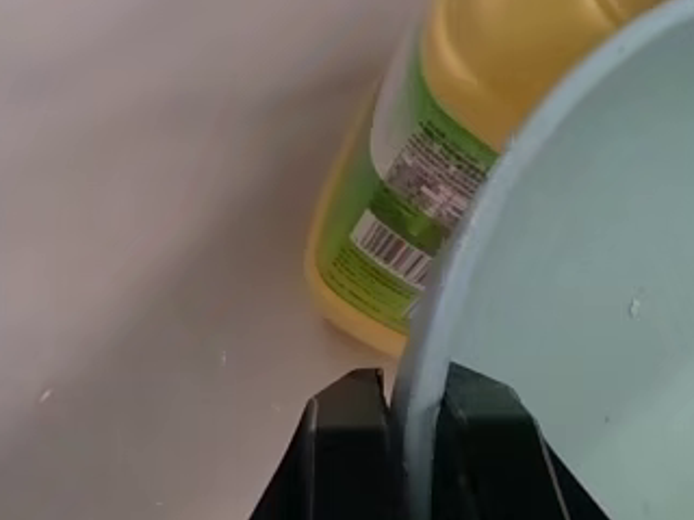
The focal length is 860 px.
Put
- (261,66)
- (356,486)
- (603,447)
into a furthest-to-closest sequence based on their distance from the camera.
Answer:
(261,66) → (603,447) → (356,486)

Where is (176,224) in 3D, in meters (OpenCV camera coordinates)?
(-0.053, -0.011, 0.272)

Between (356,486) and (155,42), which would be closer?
(356,486)

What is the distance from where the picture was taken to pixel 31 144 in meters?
0.27

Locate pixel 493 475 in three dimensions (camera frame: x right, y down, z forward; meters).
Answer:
(0.012, 0.018, 0.070)

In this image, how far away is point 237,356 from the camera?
260mm

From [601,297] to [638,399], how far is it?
18mm

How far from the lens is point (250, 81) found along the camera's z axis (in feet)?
0.97

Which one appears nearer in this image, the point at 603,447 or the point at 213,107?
the point at 603,447

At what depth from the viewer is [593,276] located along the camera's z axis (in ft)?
0.41

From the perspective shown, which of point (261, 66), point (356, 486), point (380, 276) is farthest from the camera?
point (261, 66)

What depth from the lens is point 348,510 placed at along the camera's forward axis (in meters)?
0.07

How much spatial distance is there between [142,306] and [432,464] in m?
0.19

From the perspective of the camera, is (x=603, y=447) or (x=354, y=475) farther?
(x=603, y=447)

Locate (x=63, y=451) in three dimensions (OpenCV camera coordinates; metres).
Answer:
(-0.080, 0.055, 0.241)

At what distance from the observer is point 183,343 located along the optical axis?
25.8 cm

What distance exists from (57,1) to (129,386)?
136 mm

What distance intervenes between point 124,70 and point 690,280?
0.698ft

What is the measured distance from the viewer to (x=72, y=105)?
0.919ft

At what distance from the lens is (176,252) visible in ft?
0.88

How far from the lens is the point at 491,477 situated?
0.07 meters

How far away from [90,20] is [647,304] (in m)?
0.23

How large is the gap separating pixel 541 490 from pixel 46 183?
231mm
